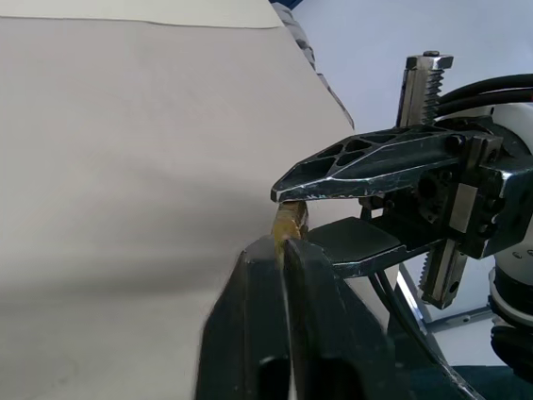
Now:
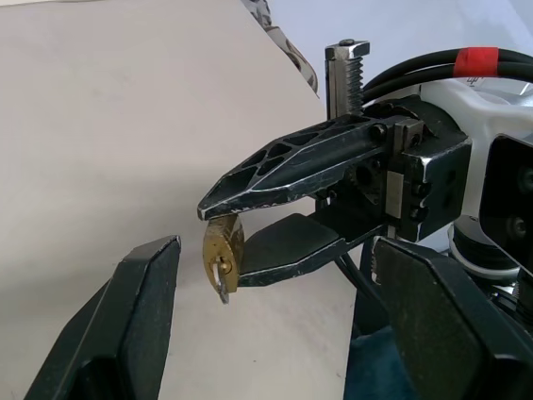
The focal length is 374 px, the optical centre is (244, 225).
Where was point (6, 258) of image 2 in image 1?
[81, 241]
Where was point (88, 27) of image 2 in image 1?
[165, 50]
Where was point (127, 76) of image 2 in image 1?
[194, 97]
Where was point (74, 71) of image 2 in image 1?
[151, 86]
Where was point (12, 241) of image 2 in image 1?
[88, 228]
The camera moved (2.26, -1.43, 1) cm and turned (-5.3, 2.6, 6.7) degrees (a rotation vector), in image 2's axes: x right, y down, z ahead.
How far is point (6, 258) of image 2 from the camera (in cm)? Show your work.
In image 1: (81, 241)
Lens distortion: small
Corrected for the turn = (81, 241) rotated by (5.3, -2.6, -6.7) degrees = (62, 227)
Disparity in x = 62 - 6 = 56 px
Pixels from centre = 62 - 244 = -182 px
Depth = (focal length · move right - pixels from centre · move ahead) / disparity = (374 · 2.26 - (-182) · 1) / 56 = (845.24 - (-182)) / 56 = 1027.24 / 56 = 18.3 cm
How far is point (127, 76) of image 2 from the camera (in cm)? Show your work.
In image 1: (194, 97)
Lens distortion: small
Corrected for the turn = (194, 97) rotated by (5.3, -2.6, -6.7) degrees = (157, 64)
Disparity in x = 157 - 127 = 30 px
Pixels from centre = 157 - 244 = -87 px
Depth = (focal length · move right - pixels from centre · move ahead) / disparity = (374 · 2.26 - (-87) · 1) / 30 = (845.24 - (-87)) / 30 = 932.24 / 30 = 31.1 cm
